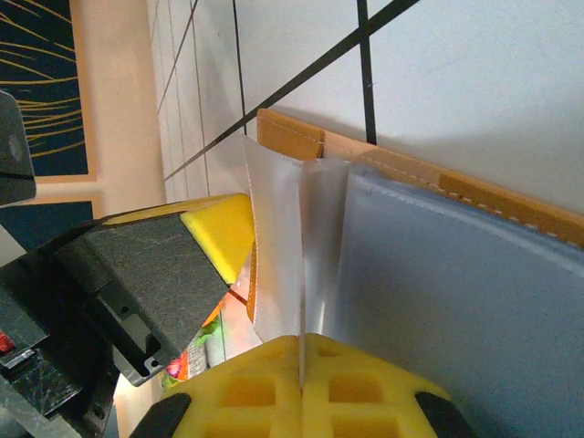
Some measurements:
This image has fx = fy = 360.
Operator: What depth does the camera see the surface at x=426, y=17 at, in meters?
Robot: Estimated at 0.072 meters.
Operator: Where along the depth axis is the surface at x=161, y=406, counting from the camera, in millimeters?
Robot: 61 millimeters.
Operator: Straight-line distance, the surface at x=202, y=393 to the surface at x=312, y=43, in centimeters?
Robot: Roughly 10.2 centimeters in a straight line.
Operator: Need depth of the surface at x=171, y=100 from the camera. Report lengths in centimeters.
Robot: Somewhere near 40.3 centimeters.
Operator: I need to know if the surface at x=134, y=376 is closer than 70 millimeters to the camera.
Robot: no
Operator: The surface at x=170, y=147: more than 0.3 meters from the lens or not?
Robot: yes
